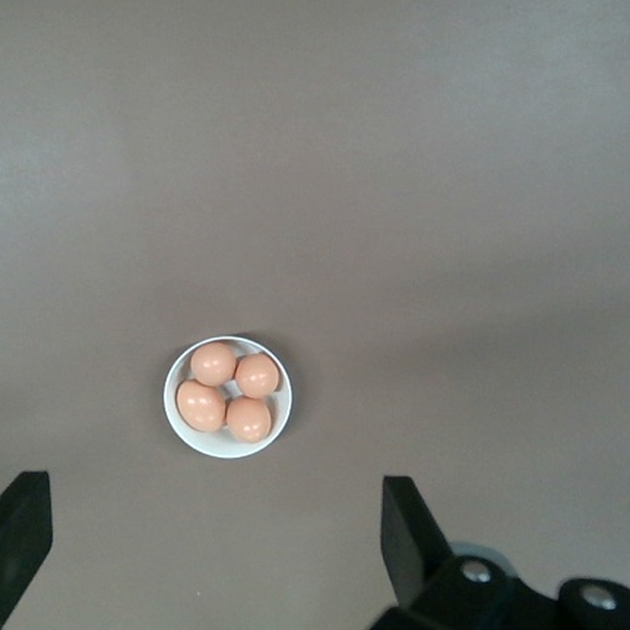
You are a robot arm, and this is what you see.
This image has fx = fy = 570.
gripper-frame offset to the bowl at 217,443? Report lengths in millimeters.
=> left 25 mm, down 141 mm, forward 371 mm
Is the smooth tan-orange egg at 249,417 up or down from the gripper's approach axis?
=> down
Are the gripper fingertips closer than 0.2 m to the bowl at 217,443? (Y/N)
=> N
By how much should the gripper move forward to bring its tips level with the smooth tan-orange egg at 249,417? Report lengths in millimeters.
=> 352 mm
